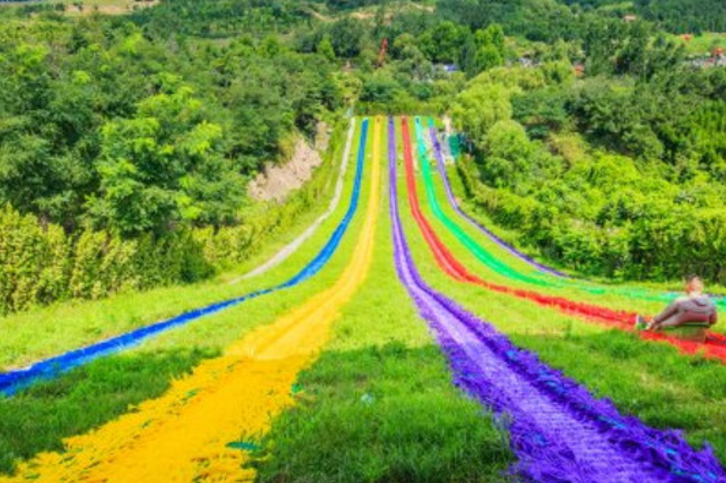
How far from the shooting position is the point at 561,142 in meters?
55.8

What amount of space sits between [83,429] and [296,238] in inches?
1216

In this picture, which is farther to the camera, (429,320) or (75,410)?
(429,320)

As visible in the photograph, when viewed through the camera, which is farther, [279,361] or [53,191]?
[53,191]

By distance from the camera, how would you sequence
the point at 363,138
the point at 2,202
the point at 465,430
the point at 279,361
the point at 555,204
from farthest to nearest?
the point at 363,138, the point at 555,204, the point at 2,202, the point at 279,361, the point at 465,430

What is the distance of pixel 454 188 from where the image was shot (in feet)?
177

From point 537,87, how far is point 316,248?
58310mm

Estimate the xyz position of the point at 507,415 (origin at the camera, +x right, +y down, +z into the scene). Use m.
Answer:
(1.32, 1.57, 4.52)

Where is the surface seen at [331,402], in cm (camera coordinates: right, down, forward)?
(-31, 169, 544)

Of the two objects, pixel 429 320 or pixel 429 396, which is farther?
pixel 429 320

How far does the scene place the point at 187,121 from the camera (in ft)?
82.8

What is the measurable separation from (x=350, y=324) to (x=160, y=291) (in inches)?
329

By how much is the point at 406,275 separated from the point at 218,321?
14.2 metres

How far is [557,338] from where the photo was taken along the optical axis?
8467mm

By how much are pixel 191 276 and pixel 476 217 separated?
89.9 feet

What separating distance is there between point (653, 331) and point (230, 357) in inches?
274

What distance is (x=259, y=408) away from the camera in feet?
17.3

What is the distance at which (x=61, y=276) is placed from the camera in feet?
50.9

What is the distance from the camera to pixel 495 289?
1829cm

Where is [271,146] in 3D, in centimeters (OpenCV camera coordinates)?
(-959, -1027, 5338)

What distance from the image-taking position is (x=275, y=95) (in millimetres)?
52379

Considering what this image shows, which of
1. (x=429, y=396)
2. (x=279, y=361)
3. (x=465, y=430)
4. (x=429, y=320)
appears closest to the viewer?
(x=465, y=430)

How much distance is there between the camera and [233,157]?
47246 millimetres
